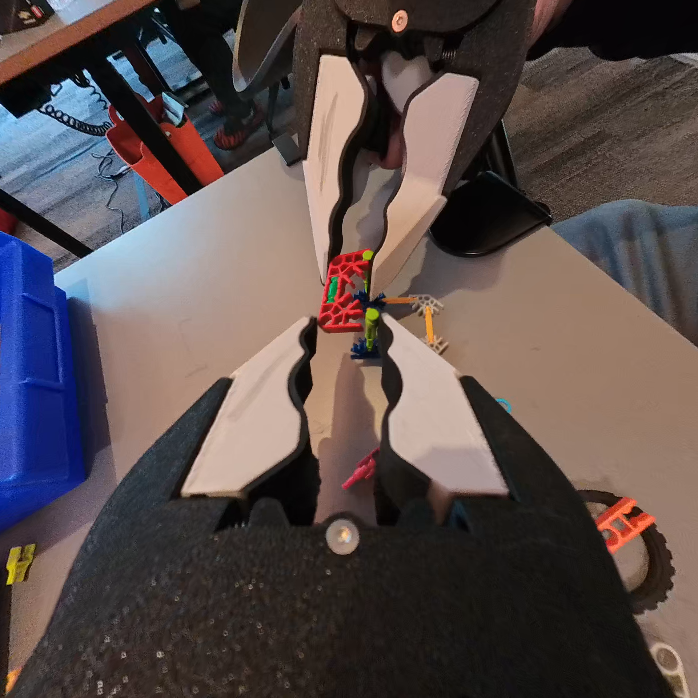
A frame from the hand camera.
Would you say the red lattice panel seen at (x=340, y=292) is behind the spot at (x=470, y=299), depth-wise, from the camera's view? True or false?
false
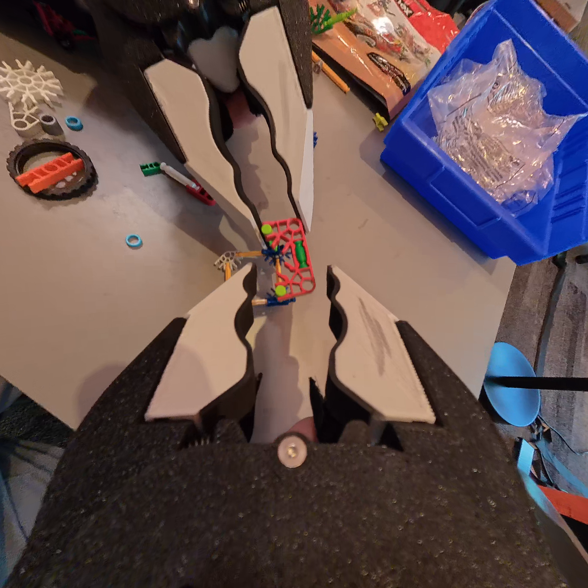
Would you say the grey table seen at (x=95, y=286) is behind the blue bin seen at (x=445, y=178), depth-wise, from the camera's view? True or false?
false
